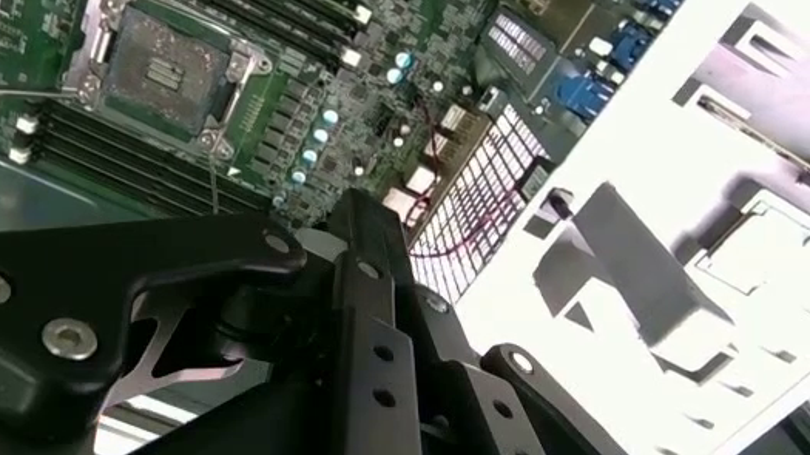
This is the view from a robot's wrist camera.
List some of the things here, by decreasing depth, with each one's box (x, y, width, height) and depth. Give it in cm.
- blue connector: [554, 74, 60, 48]; 21.4 cm
- blue connector: [608, 22, 45, 52]; 20.7 cm

